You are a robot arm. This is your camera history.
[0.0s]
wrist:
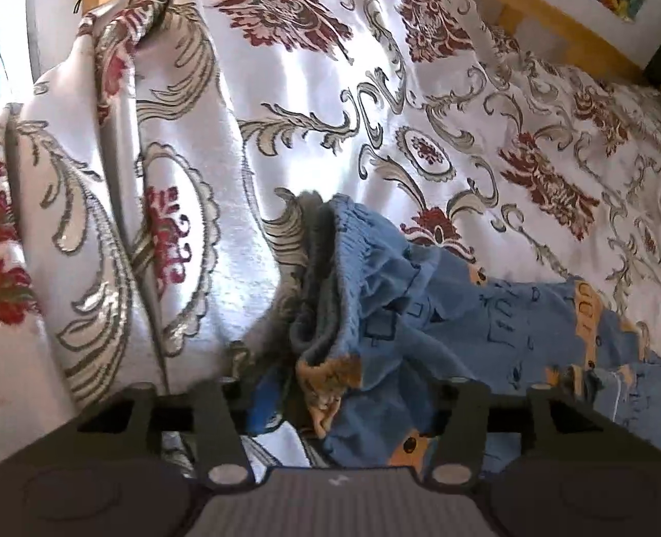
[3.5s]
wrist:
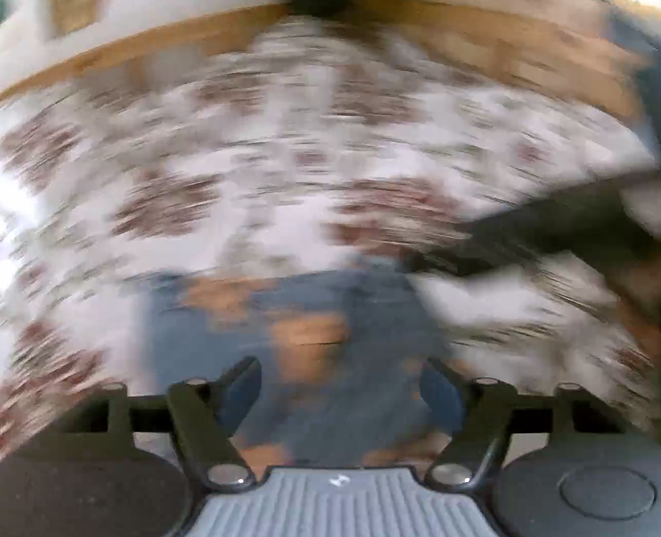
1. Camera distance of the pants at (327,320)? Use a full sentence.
The depth of the pants at (327,320) is 255 mm.
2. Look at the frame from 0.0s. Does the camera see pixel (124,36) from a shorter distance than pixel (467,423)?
No
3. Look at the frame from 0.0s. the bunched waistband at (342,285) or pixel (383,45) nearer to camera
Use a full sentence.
Between the bunched waistband at (342,285) and pixel (383,45), the one that comes first in depth is the bunched waistband at (342,285).
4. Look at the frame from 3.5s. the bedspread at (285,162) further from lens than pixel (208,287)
Yes
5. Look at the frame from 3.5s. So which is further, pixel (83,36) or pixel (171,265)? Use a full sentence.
When pixel (83,36) and pixel (171,265) are compared by camera distance, the farther is pixel (83,36).
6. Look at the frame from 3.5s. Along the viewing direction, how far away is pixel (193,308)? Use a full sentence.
Along the camera's viewing axis, pixel (193,308) is 273 mm out.
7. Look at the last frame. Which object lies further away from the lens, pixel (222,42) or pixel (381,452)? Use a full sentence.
Between pixel (381,452) and pixel (222,42), the one that lies farther from the camera is pixel (222,42).
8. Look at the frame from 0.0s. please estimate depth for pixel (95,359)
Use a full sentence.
From where the picture was taken, pixel (95,359) is about 100 mm away.
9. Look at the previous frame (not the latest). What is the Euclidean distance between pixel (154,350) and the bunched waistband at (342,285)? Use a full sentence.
The segment joining pixel (154,350) and the bunched waistband at (342,285) has a length of 84 mm.
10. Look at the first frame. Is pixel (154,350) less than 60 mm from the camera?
No
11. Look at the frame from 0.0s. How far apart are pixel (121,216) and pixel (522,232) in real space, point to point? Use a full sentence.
As the crow flies, pixel (121,216) to pixel (522,232) is 334 mm.
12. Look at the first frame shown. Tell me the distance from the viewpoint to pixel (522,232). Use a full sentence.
Pixel (522,232) sits 333 mm from the camera.
